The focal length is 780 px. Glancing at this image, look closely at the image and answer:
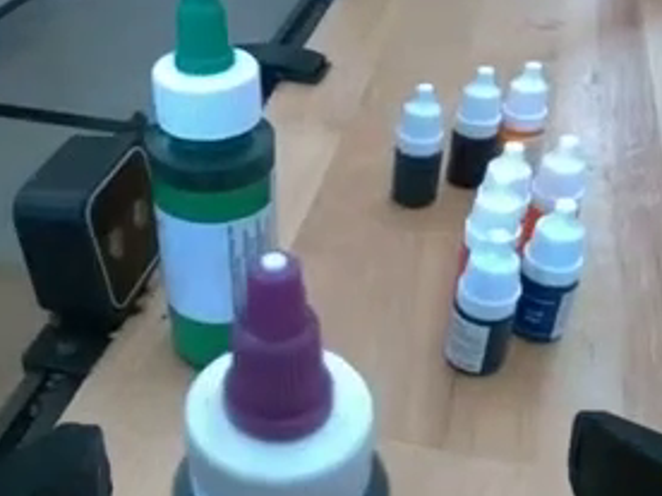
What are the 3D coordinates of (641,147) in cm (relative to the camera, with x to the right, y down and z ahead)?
(13.7, -4.4, 36.3)

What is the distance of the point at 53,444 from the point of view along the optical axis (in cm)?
8.9

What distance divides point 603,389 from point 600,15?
31.3 centimetres

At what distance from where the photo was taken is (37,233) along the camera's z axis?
230 millimetres

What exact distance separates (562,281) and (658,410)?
4.7cm

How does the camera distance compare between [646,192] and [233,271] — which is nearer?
[233,271]

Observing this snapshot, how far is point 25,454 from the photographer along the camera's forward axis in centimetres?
8.6

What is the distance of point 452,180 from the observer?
332 millimetres

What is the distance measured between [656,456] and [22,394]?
19.8cm

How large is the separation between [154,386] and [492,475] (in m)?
0.104

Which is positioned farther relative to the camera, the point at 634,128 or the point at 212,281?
the point at 634,128

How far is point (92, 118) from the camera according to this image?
202.1 centimetres

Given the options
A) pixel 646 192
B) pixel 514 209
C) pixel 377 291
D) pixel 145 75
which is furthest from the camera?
pixel 145 75

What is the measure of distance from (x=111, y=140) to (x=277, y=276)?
0.174m

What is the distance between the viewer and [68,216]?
0.743ft

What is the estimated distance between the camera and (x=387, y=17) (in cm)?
48.0

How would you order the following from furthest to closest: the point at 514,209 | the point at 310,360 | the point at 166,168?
the point at 514,209 → the point at 166,168 → the point at 310,360

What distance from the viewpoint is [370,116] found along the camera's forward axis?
0.383 metres

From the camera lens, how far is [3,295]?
53.8 centimetres

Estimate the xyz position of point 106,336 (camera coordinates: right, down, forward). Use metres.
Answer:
(-0.075, 0.030, 0.254)

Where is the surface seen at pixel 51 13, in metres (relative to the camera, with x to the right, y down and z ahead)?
(-0.936, -0.780, 2.608)

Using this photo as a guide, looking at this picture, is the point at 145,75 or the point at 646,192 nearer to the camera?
the point at 646,192

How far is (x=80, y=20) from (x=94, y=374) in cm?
256.2
